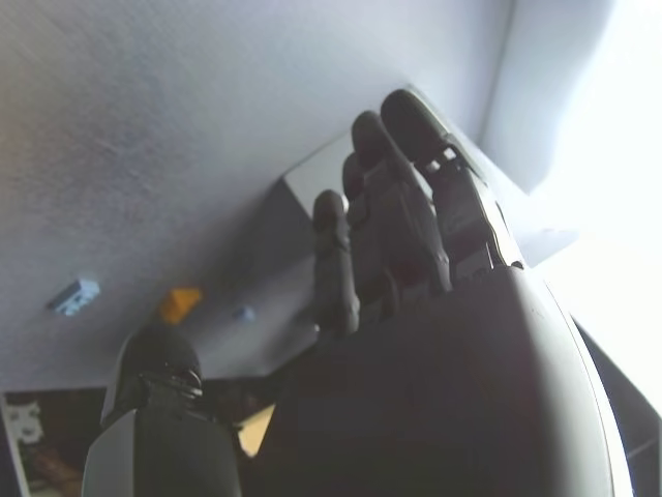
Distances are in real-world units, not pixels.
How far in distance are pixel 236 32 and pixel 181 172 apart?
0.333ft

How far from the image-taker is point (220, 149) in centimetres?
24.5

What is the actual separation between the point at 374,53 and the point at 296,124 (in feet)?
0.256

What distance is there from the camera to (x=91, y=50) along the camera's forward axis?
6.22 inches

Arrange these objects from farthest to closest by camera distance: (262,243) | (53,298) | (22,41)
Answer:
(262,243) > (53,298) > (22,41)

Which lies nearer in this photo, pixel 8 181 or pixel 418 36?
pixel 8 181

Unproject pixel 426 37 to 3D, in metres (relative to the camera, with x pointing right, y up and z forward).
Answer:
(0.057, 0.179, 0.268)

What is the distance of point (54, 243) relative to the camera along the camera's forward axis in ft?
0.760

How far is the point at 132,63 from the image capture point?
0.566 ft

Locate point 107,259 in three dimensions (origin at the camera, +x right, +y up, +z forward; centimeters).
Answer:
(-19.7, 0.4, 27.0)

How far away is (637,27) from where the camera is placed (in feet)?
0.755

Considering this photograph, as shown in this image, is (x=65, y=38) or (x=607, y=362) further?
(x=607, y=362)

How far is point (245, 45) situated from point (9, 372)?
1.202ft

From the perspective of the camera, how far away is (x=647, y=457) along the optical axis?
49.2cm

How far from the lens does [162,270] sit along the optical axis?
31.8 centimetres

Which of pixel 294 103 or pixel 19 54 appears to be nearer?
pixel 19 54

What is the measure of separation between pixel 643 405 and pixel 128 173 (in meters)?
0.710

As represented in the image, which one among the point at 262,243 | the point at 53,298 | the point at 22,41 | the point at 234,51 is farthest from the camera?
the point at 262,243

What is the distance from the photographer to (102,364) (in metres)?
0.395

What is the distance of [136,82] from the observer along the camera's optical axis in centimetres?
18.0

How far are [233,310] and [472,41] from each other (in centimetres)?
41.1

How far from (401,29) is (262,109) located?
0.389ft

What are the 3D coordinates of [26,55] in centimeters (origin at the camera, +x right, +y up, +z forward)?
(-14.6, 9.3, 14.6)
